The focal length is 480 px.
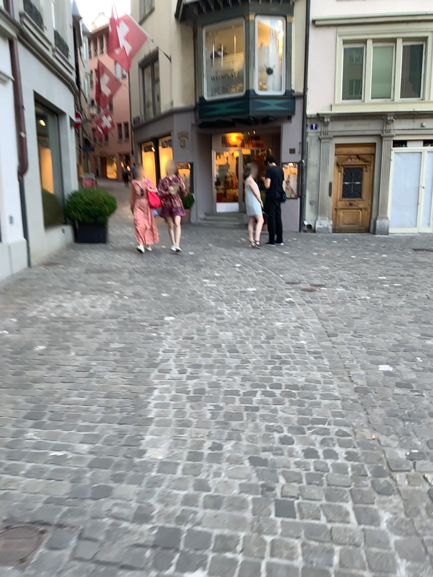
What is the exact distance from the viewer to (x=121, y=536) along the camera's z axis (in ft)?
5.69

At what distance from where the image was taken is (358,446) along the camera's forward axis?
2340 millimetres

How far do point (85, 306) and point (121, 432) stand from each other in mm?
2717

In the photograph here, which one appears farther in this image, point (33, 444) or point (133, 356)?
point (133, 356)

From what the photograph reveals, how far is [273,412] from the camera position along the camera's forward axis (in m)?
2.70

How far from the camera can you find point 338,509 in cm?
189

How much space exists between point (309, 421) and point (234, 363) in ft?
3.11

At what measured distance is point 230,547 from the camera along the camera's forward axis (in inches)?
66.5

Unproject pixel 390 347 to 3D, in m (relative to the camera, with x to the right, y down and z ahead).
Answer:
(1.37, 0.51, 3.74)

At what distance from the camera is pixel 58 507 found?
189cm

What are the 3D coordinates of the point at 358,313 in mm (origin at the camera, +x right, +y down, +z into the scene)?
(1418, 309, 4742)

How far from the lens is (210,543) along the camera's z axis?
1706 mm

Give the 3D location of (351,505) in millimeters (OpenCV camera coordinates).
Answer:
(547, 894, 1919)

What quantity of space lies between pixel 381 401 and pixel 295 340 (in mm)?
1200

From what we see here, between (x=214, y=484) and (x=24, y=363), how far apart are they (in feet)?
6.31

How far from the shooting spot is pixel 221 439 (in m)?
2.41

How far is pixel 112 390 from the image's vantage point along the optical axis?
9.75 ft

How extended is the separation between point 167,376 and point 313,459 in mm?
1261

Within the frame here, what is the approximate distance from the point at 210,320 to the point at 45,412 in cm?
211
